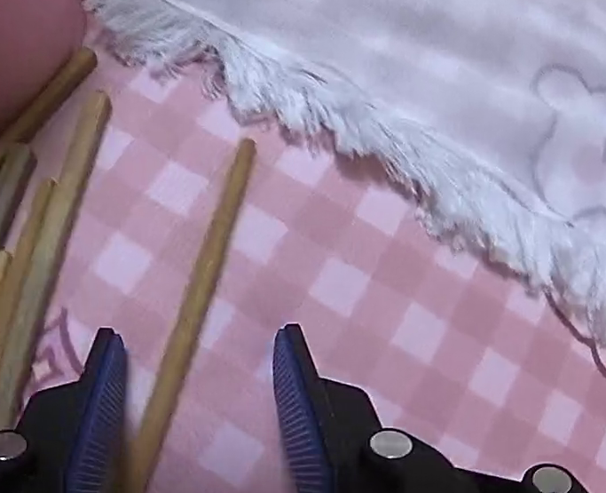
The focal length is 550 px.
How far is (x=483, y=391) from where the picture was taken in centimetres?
13.3

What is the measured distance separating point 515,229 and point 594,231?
0.031 meters

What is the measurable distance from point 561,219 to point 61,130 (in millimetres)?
145

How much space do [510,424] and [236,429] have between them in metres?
0.071

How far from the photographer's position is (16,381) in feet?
0.376

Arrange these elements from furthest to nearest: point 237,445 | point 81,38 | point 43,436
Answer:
point 81,38 → point 237,445 → point 43,436

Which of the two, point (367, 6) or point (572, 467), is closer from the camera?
point (572, 467)

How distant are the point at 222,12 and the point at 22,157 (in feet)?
0.239

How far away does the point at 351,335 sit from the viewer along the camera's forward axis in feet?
0.437

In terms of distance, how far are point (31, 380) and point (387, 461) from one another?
8.6cm

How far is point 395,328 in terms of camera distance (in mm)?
135

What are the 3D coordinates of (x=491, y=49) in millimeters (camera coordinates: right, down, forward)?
(64, -62, 164)

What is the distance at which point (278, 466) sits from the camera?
12.1 centimetres

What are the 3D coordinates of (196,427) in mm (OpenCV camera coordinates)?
(-23, 42, 121)

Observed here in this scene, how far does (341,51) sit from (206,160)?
0.172 feet

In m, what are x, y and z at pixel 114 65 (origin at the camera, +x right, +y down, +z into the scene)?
(-0.054, -0.053, 0.147)

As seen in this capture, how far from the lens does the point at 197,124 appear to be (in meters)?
0.144

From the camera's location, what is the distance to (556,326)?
142 mm

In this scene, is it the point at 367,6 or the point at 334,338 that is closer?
the point at 334,338

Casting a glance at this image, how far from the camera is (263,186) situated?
141mm

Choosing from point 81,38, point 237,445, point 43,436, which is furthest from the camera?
point 81,38

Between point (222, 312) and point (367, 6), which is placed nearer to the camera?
point (222, 312)

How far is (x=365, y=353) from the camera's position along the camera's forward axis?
0.434 feet
